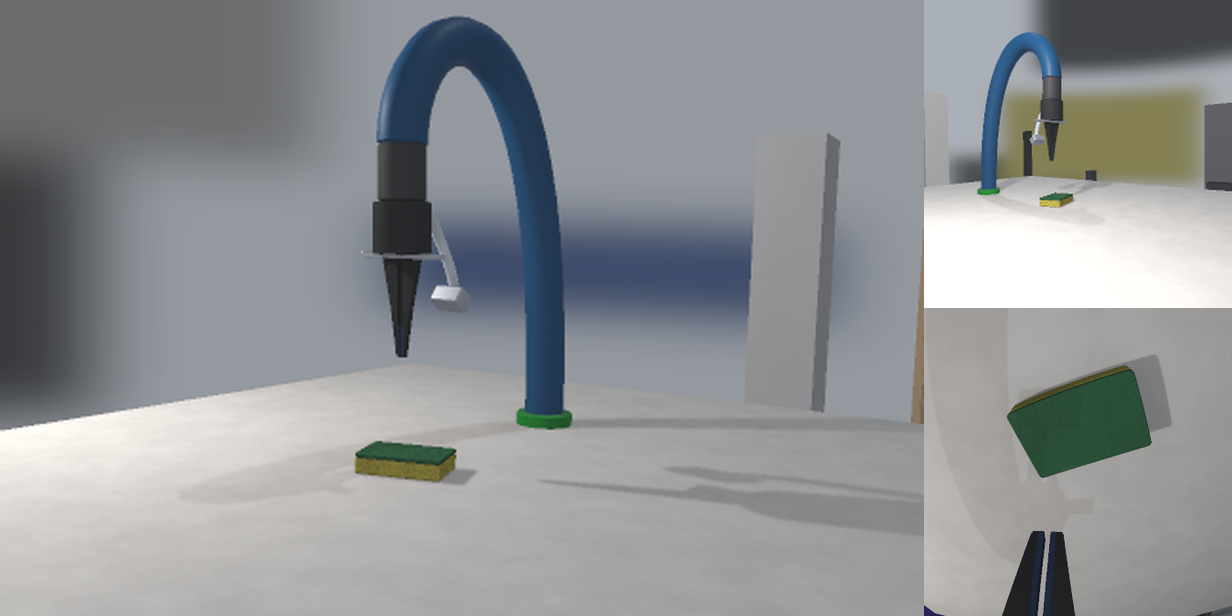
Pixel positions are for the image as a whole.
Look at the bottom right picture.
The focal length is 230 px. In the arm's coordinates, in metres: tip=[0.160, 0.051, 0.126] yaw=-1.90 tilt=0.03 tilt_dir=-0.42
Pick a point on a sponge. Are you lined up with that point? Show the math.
Sponge: pixel (1082, 422)
Going straight down, the gripper lands at: (1062, 422)
Error right in the image: about 0.017 m
Error up in the image: about 0.000 m
Image right, in the arm's axes = (cos(yaw), sin(yaw)) = (cos(-1.90), sin(-1.90)) = (-0.323, -0.946)
Image up, in the arm's axes = (-sin(yaw), cos(yaw)) = (0.946, -0.323)
Move = error right * image right + error up * image up = 0.017 * (-0.323, -0.946) + 0.000 * (0.946, -0.323) = (-0.005, -0.016) m
Target = tip + move = (0.160, 0.051) + (-0.005, -0.016) = (0.155, 0.035) m
Distance to move = sqrt((-0.005)^2 + (-0.016)^2) = 0.017 m
Lined up (within 0.02 m)? 0.017 < 0.02, so yes
